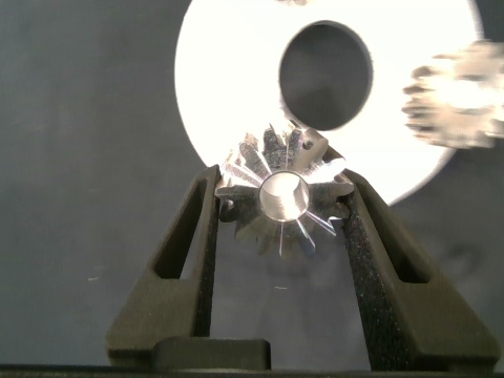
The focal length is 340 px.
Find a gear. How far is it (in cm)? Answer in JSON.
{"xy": [465, 90], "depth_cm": 14.7}
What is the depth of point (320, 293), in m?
0.192
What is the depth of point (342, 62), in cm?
16.8
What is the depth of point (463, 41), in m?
0.158
